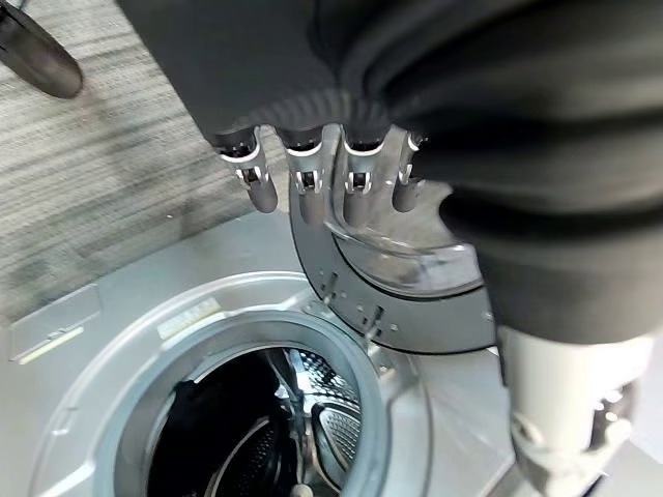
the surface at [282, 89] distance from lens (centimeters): 7.2
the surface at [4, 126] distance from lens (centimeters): 40.8
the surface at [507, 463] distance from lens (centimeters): 31.3
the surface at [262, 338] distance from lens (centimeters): 48.2
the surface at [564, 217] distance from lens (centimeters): 5.3
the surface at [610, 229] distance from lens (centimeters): 5.0
